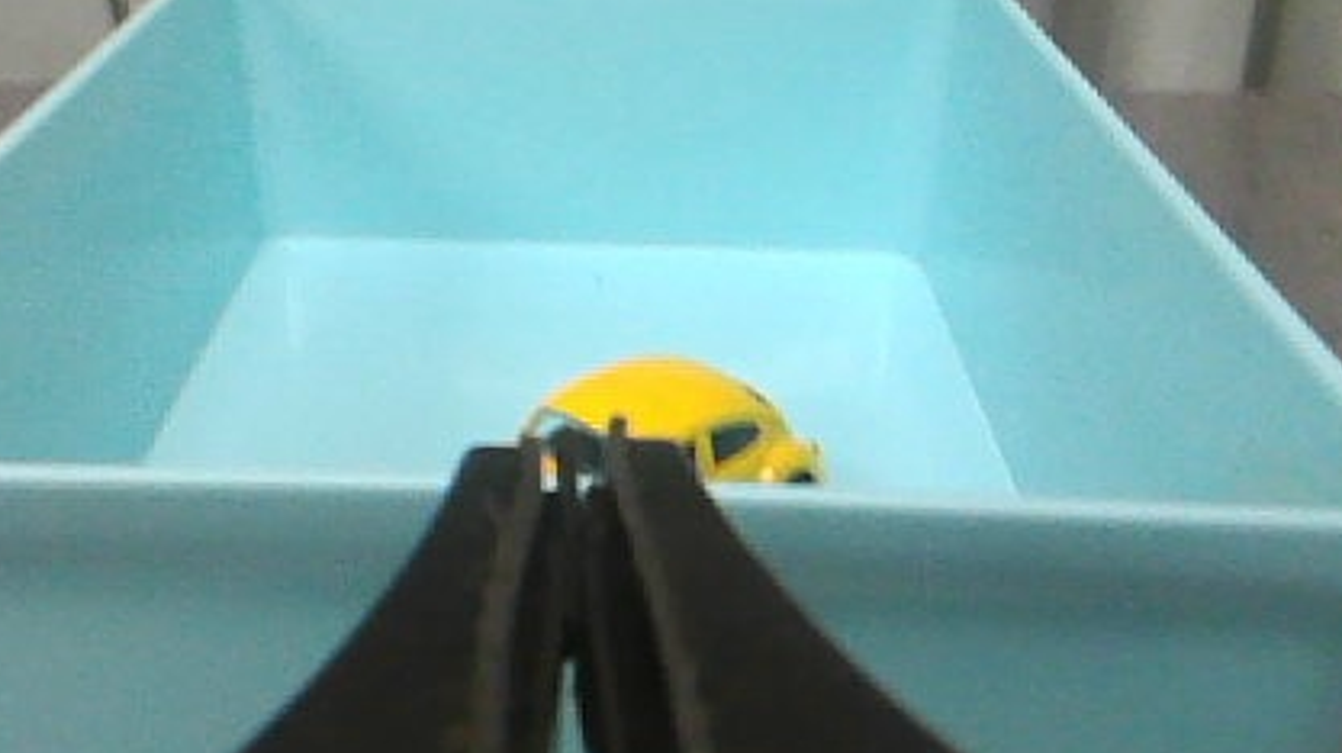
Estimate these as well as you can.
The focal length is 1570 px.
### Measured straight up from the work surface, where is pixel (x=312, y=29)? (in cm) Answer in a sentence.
Its height is 7.7 centimeters.

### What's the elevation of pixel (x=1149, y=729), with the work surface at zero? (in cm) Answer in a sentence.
Its height is 6.6 centimeters.

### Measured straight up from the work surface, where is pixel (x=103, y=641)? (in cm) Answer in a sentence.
Its height is 7.5 centimeters.

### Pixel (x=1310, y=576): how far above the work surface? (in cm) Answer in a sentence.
It's 9.4 centimeters up.

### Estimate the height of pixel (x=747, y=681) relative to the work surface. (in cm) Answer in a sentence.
Its height is 16.1 centimeters.

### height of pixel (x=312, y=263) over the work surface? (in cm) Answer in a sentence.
It's 0.0 centimeters up.

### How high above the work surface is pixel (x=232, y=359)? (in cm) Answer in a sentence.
Its height is 0.0 centimeters.

